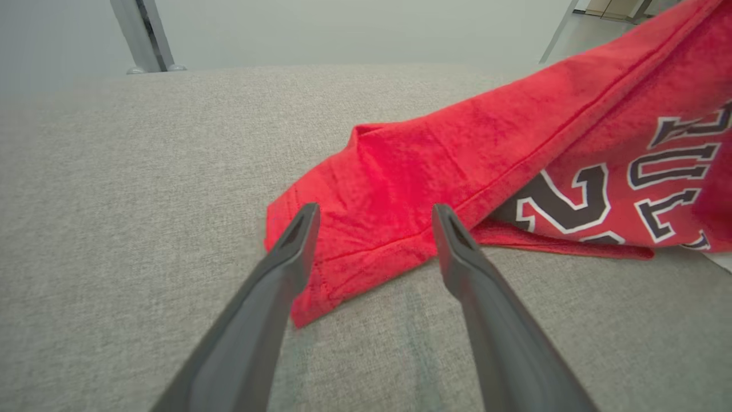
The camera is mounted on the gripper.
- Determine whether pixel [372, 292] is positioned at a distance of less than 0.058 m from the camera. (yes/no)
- No
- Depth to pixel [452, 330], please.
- Around 0.127 m
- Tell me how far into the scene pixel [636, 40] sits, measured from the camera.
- Around 0.127 m
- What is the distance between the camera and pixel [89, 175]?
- Around 0.156 m
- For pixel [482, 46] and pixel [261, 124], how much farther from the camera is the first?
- Around 0.479 m
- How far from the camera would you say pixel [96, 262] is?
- Around 0.123 m
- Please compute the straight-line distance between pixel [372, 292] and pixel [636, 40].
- Around 0.176 m
